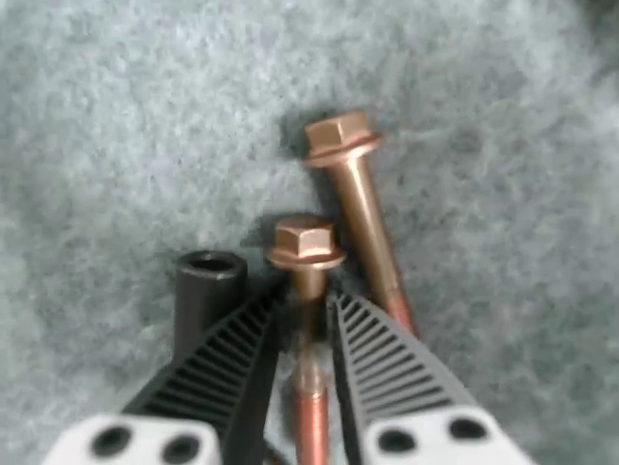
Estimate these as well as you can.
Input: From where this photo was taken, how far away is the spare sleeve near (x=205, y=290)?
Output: From where the picture was taken, the spare sleeve near (x=205, y=290) is about 0.108 m away.
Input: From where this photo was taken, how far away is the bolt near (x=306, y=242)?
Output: From where the picture was taken, the bolt near (x=306, y=242) is about 0.106 m away.
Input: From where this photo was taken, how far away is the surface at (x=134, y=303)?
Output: From where the picture was taken, the surface at (x=134, y=303) is about 0.127 m away.
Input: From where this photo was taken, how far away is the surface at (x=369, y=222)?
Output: From where the picture was taken, the surface at (x=369, y=222) is about 0.109 m away.
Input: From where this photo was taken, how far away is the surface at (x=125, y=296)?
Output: From where the picture was taken, the surface at (x=125, y=296) is about 0.127 m away.
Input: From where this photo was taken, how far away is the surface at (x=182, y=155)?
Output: From where the picture was taken, the surface at (x=182, y=155) is about 0.117 m away.
